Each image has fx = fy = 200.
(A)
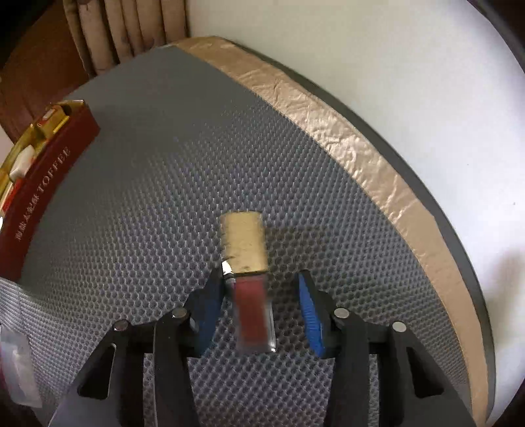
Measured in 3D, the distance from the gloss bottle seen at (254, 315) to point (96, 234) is 6.1in.
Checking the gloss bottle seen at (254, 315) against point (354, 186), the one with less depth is the gloss bottle seen at (254, 315).
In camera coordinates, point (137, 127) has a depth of 7.5in.
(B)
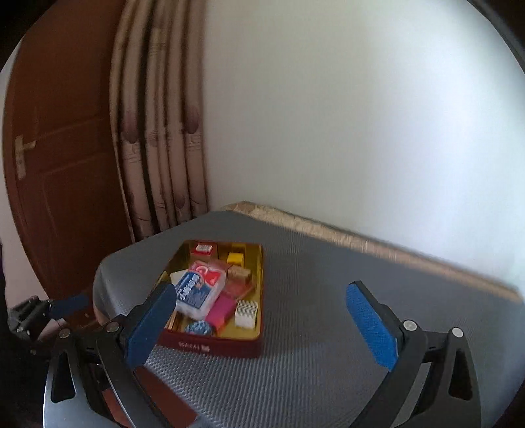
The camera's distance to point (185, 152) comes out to 33.6in.
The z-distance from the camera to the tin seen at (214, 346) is 8.7in.
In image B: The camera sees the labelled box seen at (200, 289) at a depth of 11.1in.
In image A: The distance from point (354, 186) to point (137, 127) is 9.9in.
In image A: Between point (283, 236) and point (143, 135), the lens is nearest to point (283, 236).
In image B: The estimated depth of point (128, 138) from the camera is 24.7in.
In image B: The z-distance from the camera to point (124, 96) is 21.8in.
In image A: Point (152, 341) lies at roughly 2.5in from the camera.
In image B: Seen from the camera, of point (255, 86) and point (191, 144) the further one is point (191, 144).
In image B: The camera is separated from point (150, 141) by 27.6in.
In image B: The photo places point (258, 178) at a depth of 30.0in.
